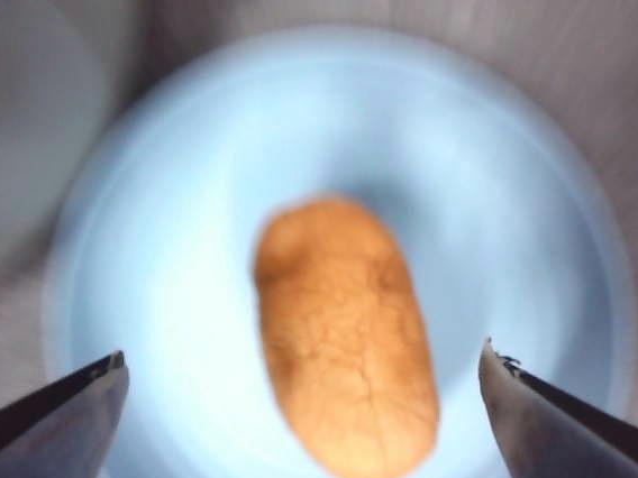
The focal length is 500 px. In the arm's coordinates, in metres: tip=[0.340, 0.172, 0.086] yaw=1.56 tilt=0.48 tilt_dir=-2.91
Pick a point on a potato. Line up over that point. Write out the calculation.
Potato: at (345, 332)
Going straight down, the gripper lands at: (314, 359)
Error right in the image ≈ 0.009 m
Error up in the image ≈ 0.008 m
Image right, in the arm's axes = (cos(yaw), sin(yaw)) = (cos(1.56), sin(1.56)) = (0.011, 1.000)
Image up, in the arm's axes = (-sin(yaw), cos(yaw)) = (-1.000, 0.011)
Move = error right * image right + error up * image up = 0.009 * (0.011, 1.000) + 0.008 * (-1.000, 0.011) = (-0.008, 0.009) m
Target = tip + move = (0.340, 0.172) + (-0.008, 0.009) = (0.332, 0.181) m
Distance to move = sqrt((-0.008)^2 + 0.009^2) = 0.012 m
Lined up before the move (within 0.02 m)? 0.012 < 0.02, so yes
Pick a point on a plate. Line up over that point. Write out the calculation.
Plate: at (165, 257)
Going straight down, the gripper lands at: (314, 359)
Error right in the image ≈ -0.067 m
Error up in the image ≈ 0.036 m
Image right, in the arm's axes = (cos(yaw), sin(yaw)) = (cos(1.56), sin(1.56)) = (0.011, 1.000)
Image up, in the arm's axes = (-sin(yaw), cos(yaw)) = (-1.000, 0.011)
Move = error right * image right + error up * image up = -0.067 * (0.011, 1.000) + 0.036 * (-1.000, 0.011) = (-0.037, -0.067) m
Target = tip + move = (0.340, 0.172) + (-0.037, -0.067) = (0.303, 0.105) m
Distance to move = sqrt((-0.037)^2 + (-0.067)^2) = 0.077 m
Lined up before the move (within 0.02 m)? 0.077 >= 0.02, so no
